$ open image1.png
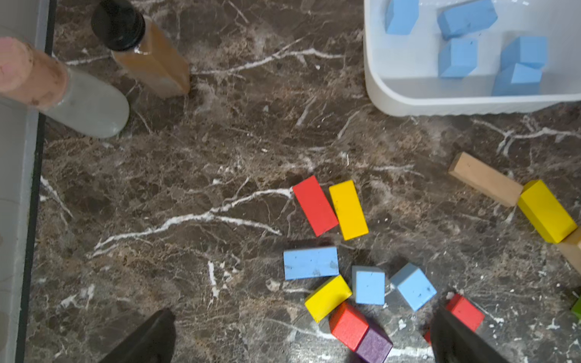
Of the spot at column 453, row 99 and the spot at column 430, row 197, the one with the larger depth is the spot at column 430, row 197.
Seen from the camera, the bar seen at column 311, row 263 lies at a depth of 284mm.
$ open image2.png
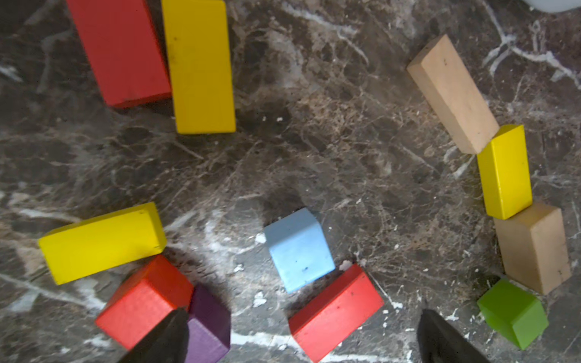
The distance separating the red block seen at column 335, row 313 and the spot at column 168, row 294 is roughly 101mm.
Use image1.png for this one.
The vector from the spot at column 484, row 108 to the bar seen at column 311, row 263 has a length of 243mm.
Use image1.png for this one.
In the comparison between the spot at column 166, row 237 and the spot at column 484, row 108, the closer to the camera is the spot at column 484, row 108.
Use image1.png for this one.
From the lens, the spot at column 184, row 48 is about 344mm away.
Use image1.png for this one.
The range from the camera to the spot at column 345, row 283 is 281mm.
